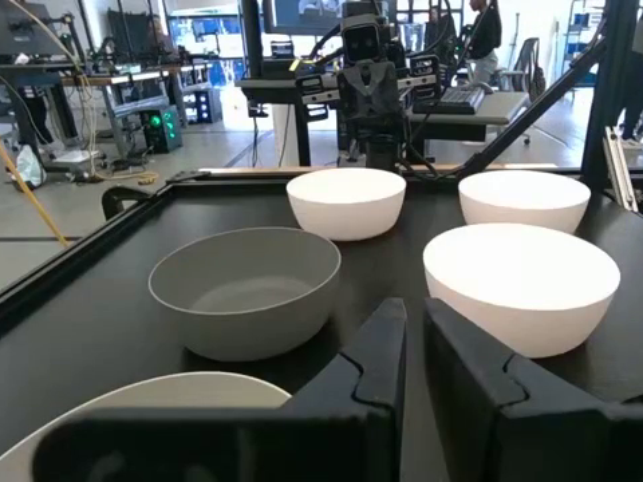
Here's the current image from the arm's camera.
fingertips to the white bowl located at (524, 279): 34.4 centimeters
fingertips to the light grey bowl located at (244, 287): 35.5 centimeters
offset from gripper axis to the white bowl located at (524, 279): right 13.6 centimeters / down 12.1 centimeters
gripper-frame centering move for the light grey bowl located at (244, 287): left 14.2 centimeters / down 13.3 centimeters
